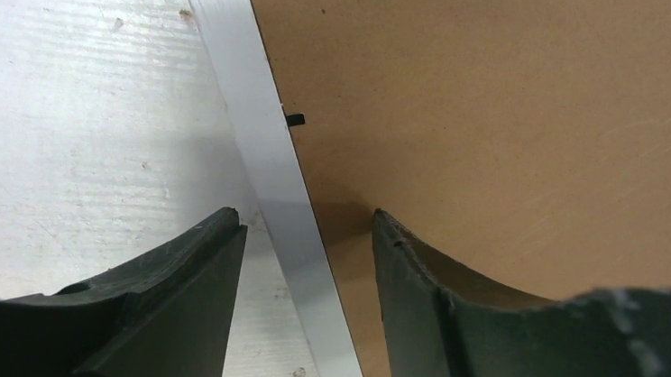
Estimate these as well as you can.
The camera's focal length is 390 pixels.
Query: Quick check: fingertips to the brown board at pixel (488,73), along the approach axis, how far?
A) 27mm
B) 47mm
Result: B)
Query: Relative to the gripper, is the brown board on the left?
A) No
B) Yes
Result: A)
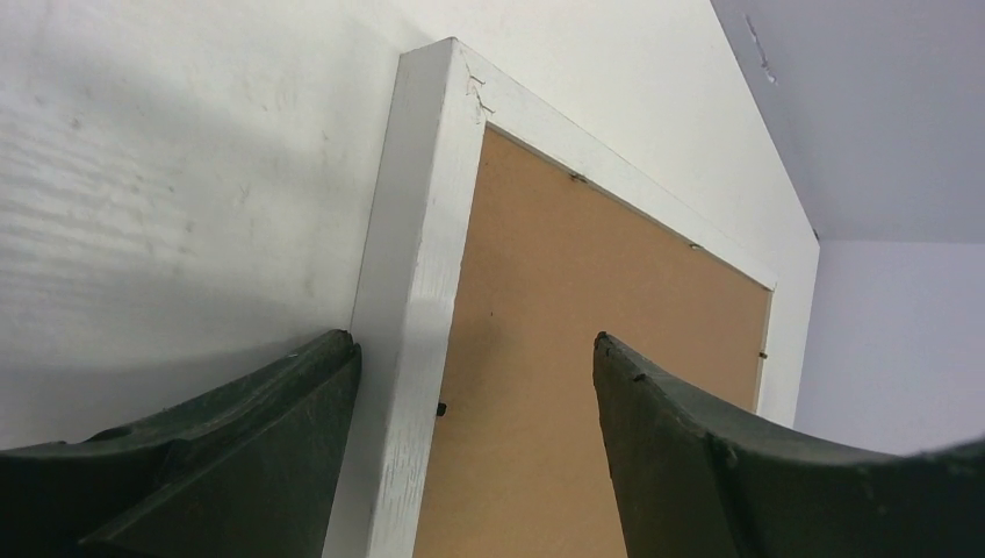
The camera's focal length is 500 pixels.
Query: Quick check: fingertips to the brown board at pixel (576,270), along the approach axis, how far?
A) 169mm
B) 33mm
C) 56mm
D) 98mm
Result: C)
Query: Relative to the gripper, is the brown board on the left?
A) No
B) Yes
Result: A)
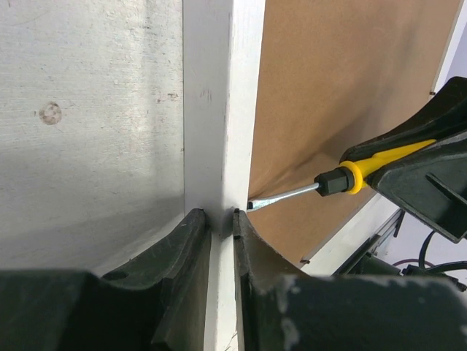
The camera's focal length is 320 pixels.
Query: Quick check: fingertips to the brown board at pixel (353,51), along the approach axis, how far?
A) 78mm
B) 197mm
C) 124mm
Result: C)
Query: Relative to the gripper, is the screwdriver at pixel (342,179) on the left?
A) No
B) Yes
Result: A)
